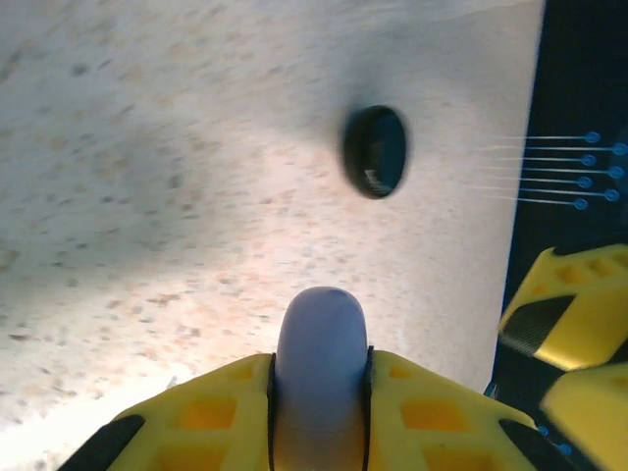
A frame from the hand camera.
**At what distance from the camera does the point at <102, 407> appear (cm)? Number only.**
11.3

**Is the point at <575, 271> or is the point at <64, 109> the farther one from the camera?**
point at <575, 271>

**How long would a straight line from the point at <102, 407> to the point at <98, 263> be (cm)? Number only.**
4.4

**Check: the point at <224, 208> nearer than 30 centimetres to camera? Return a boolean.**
True

